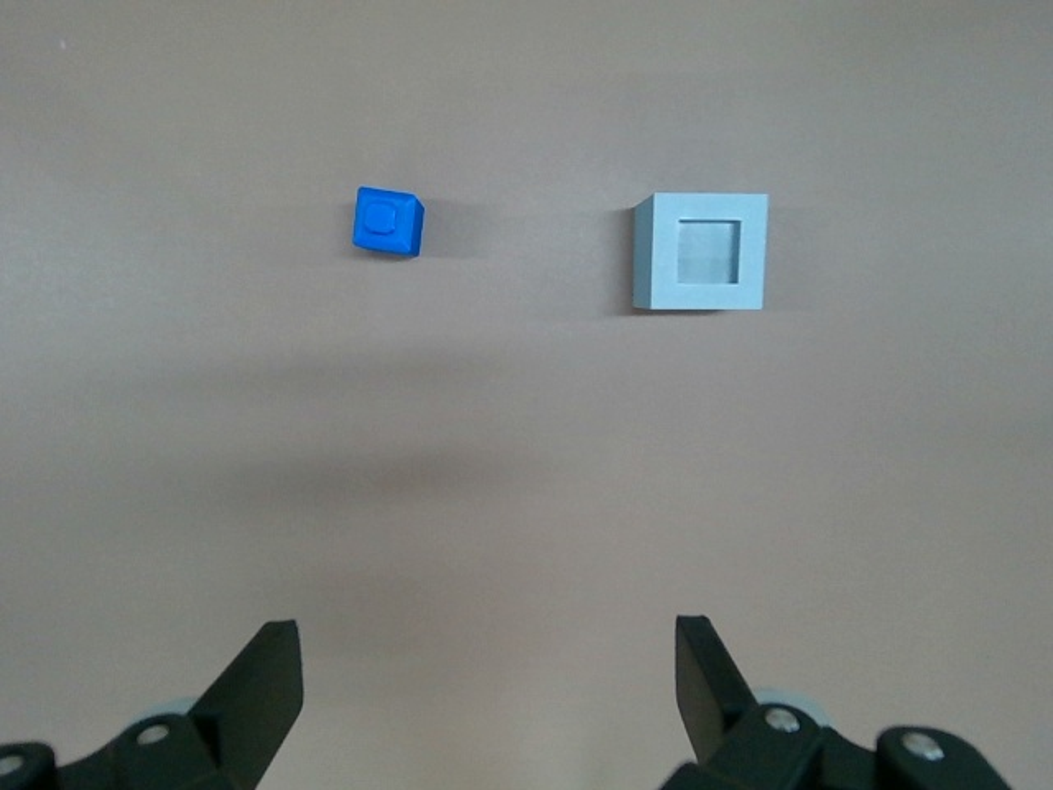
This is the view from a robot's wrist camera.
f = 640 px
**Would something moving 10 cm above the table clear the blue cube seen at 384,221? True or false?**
true

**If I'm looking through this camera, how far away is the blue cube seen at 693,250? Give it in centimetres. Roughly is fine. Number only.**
50

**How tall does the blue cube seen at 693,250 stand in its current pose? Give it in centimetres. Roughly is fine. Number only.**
8

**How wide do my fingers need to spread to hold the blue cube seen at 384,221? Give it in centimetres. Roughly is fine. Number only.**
5

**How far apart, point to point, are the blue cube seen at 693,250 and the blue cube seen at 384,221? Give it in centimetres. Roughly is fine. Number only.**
24

